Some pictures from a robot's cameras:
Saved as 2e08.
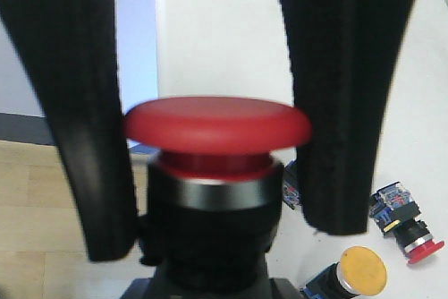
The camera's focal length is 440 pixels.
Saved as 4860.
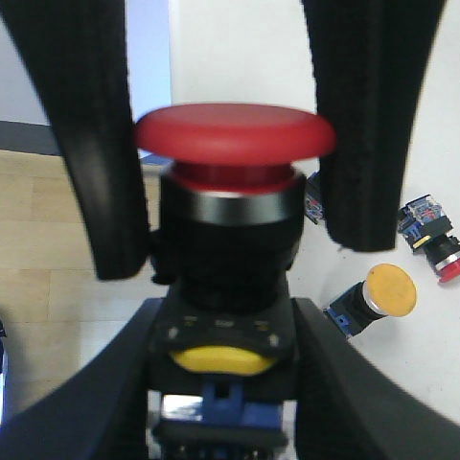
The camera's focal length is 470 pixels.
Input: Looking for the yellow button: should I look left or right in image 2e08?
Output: Right.
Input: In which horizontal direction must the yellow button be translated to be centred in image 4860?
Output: Left.
